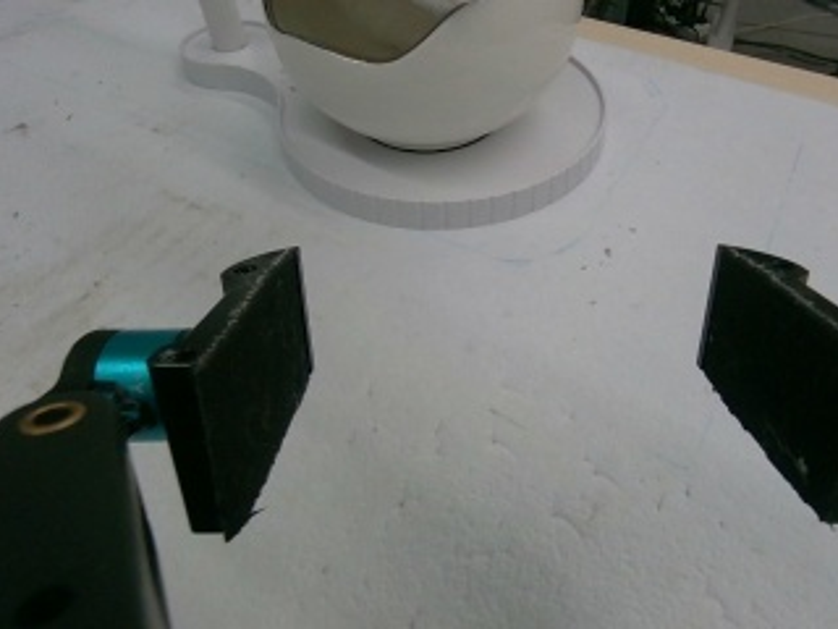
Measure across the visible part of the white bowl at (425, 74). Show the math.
Actual span ≈ 11.1 cm
Opposite edges: (289, 74), (556, 74)
Apparent span = 556 - 289 = 267 px
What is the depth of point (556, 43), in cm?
22.6
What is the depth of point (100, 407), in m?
0.070
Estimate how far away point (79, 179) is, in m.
0.276
